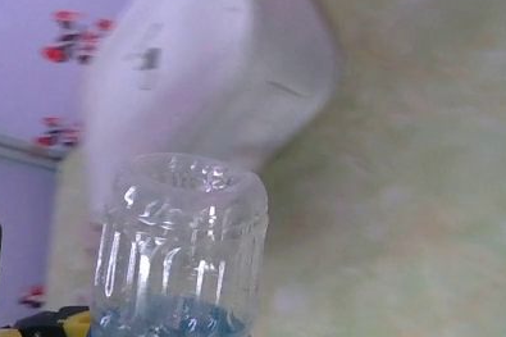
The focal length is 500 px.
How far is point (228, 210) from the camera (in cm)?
19.3
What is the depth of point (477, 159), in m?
0.293
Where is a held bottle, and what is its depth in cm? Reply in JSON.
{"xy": [179, 255], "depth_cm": 18.9}
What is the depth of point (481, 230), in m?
0.281
